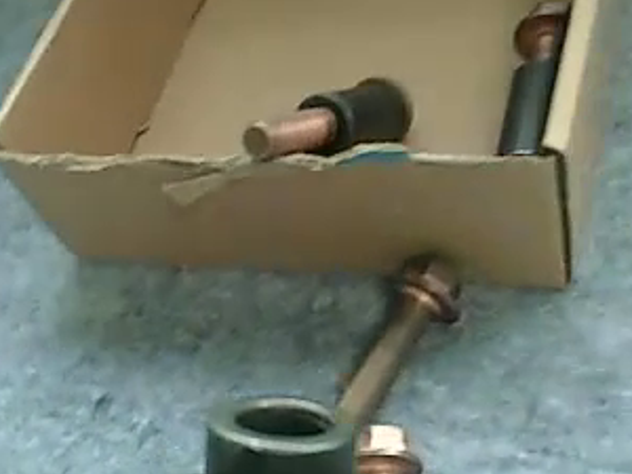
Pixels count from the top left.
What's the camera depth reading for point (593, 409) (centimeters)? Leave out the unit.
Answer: 21.5
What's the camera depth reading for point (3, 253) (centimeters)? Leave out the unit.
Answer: 30.6
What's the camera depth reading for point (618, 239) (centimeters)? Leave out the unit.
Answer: 24.2
